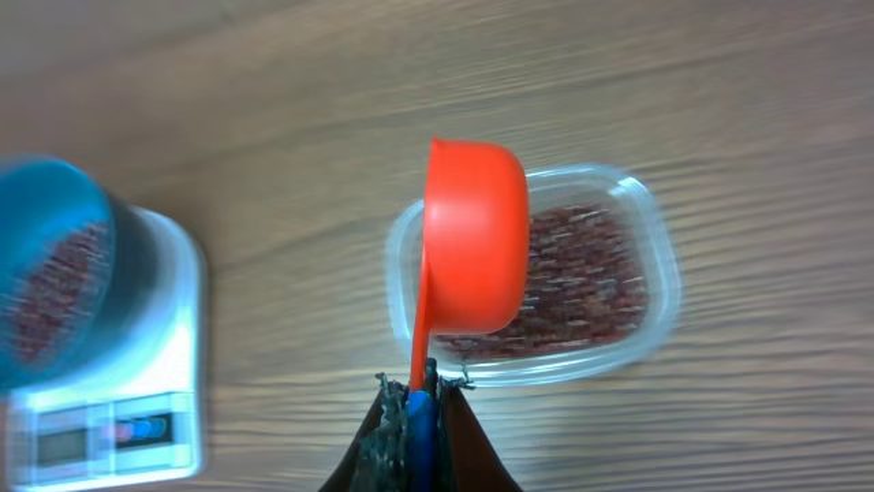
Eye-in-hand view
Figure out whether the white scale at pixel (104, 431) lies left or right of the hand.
left
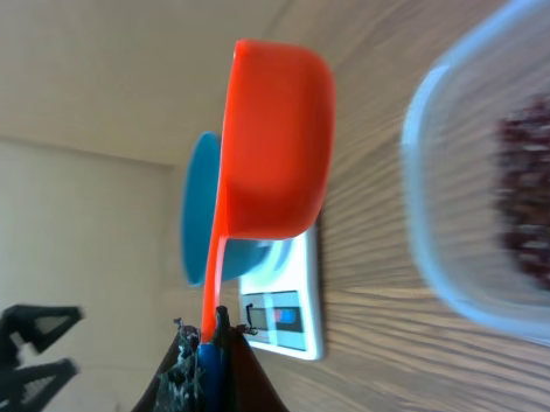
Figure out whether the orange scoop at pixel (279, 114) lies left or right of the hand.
right
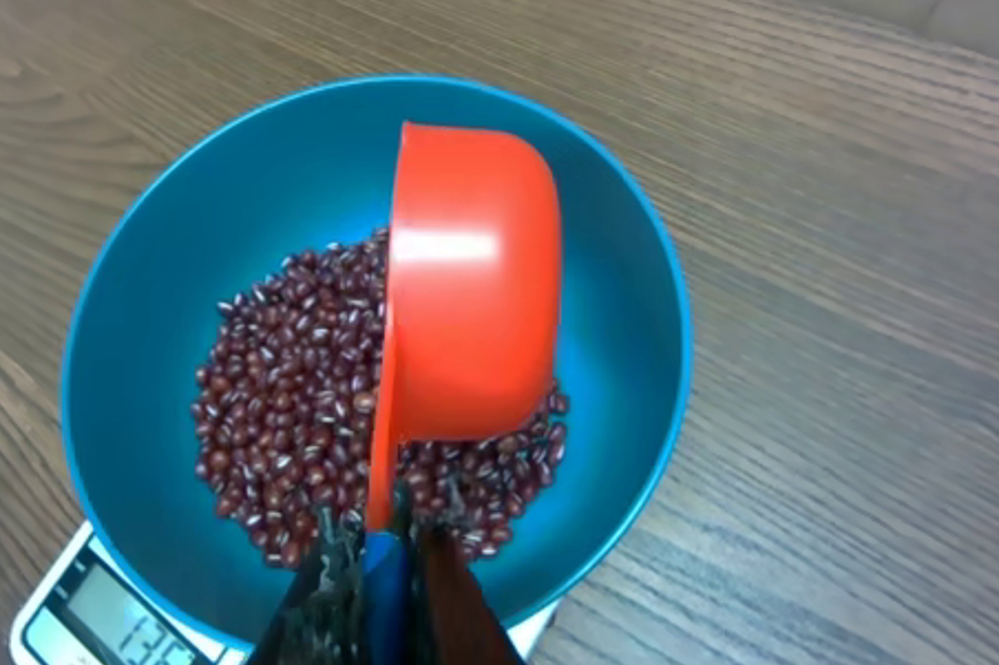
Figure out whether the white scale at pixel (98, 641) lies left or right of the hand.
left
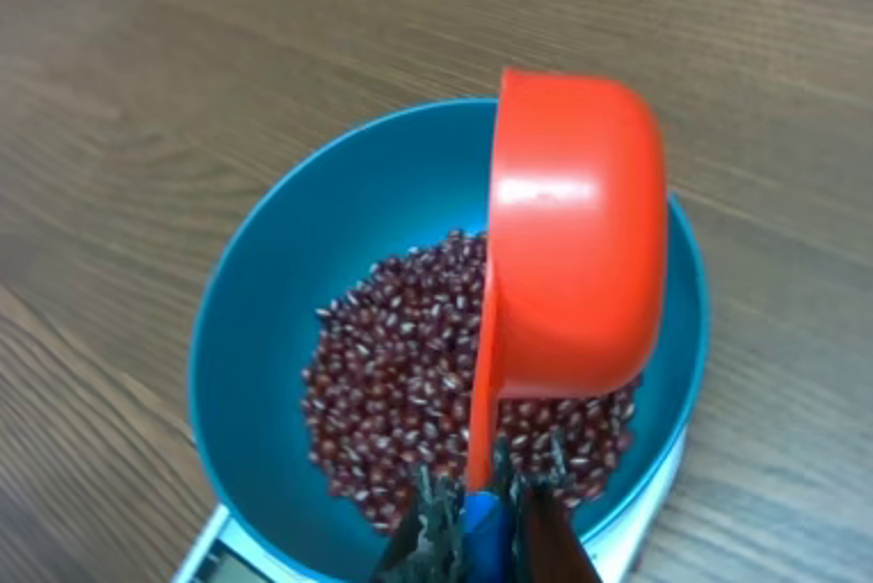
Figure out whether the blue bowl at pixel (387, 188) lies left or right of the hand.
left
